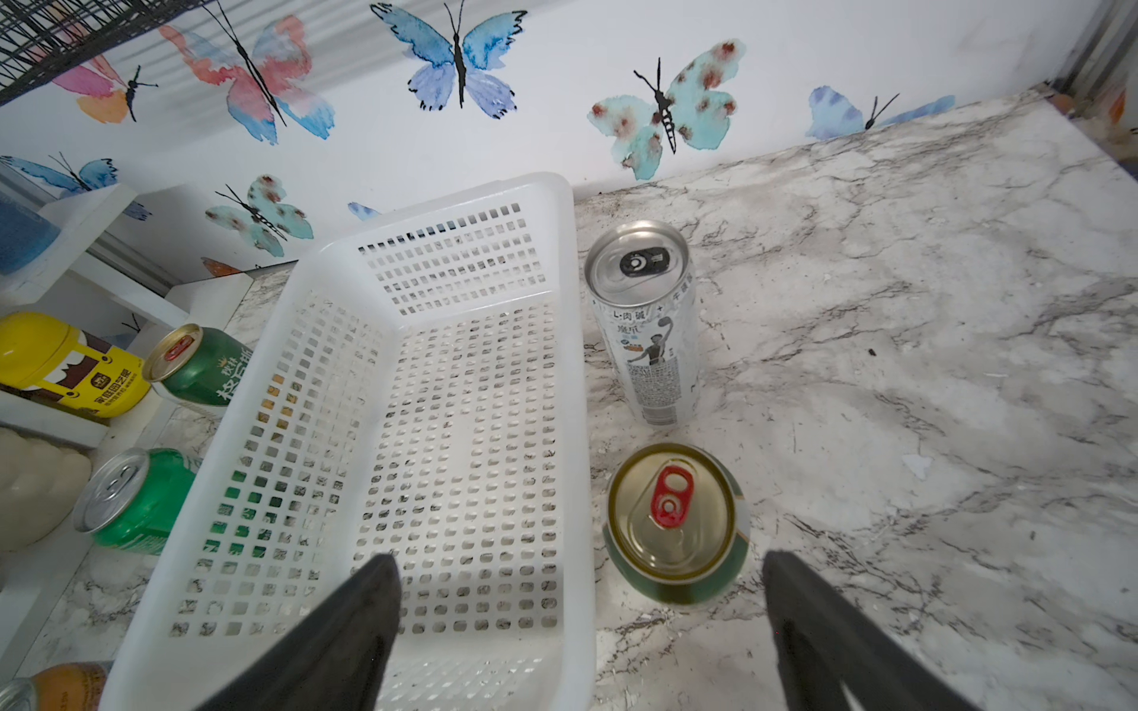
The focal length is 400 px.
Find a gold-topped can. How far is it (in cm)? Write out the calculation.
Location: (677, 522)
Endpoints: (607, 514), (749, 534)
Span in pixels = sqrt((749 - 607)^2 + (534 - 514)^2) = 143 px
Real span ≈ 5.8 cm
Distance from the camera = focal length * real span / span in pixels = 400 * 5.8 / 143 = 16.2 cm
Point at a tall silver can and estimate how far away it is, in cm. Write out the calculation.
Location: (638, 262)
Endpoints: (602, 334), (696, 315)
Span in pixels = sqrt((696 - 602)^2 + (334 - 315)^2) = 96 px
Real span ≈ 5.0 cm
Distance from the camera = focal length * real span / span in pixels = 400 * 5.0 / 96 = 20.8 cm
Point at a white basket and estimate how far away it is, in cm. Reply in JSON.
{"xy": [400, 438], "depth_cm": 35.9}
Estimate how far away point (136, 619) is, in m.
0.225
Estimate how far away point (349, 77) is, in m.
0.406
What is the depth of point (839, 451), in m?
0.265
